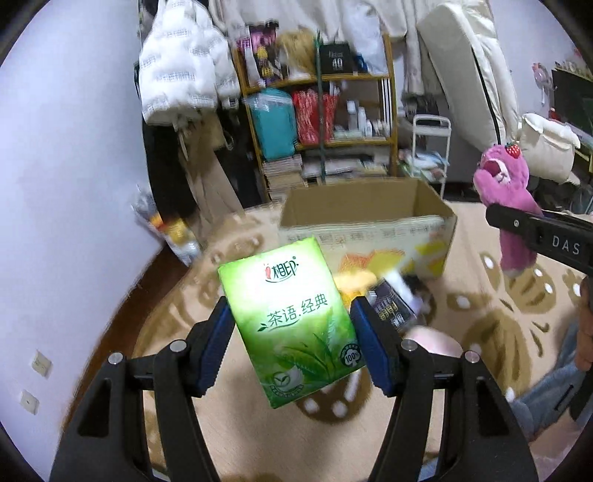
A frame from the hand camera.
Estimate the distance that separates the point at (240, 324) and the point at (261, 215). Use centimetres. Estimated: 49.3 cm.
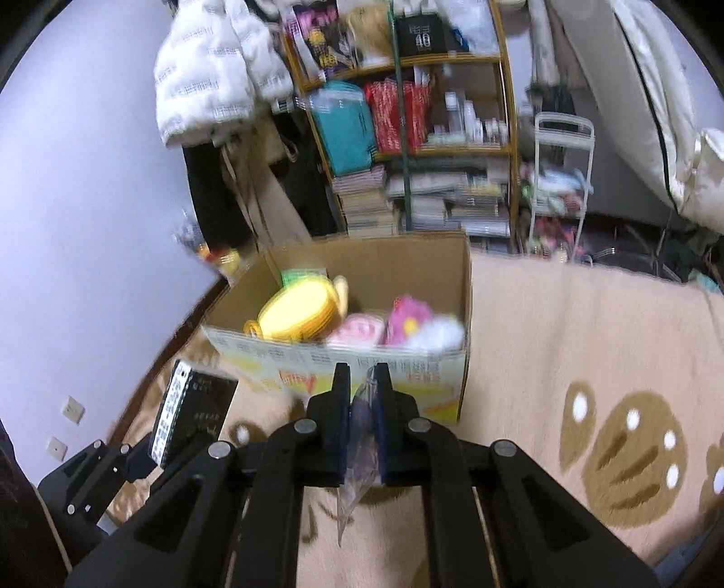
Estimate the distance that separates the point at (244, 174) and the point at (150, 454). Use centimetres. Estimated: 99.9 cm.
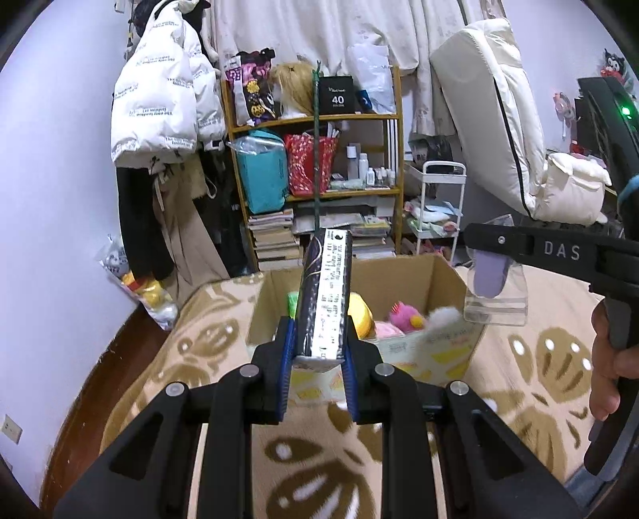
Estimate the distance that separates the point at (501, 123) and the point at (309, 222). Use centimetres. Estimated: 87.1 cm.
